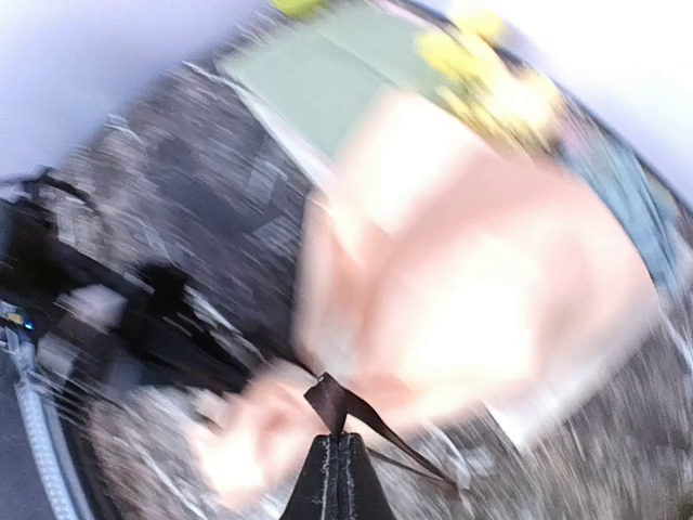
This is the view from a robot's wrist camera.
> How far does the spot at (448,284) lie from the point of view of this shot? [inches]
9.5
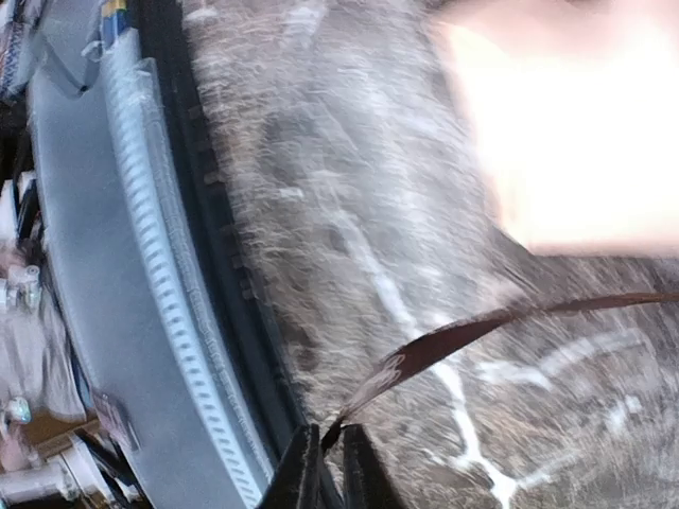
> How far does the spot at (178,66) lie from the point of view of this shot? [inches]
8.3
